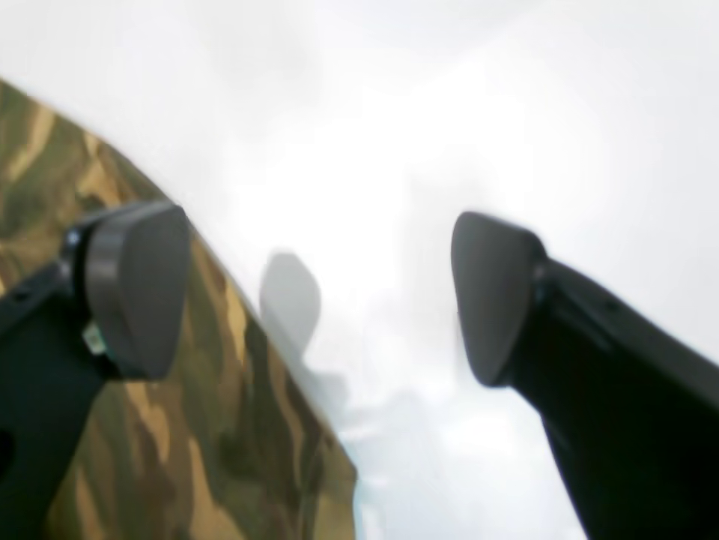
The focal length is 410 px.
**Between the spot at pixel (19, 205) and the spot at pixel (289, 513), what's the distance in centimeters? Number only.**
19.0

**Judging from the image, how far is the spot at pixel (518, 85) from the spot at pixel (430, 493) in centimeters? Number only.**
15.9

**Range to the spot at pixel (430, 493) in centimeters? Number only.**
16.1

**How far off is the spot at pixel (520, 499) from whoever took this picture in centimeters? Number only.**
15.8

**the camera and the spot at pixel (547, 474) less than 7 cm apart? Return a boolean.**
False

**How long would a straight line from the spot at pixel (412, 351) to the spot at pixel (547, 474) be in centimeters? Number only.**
6.5

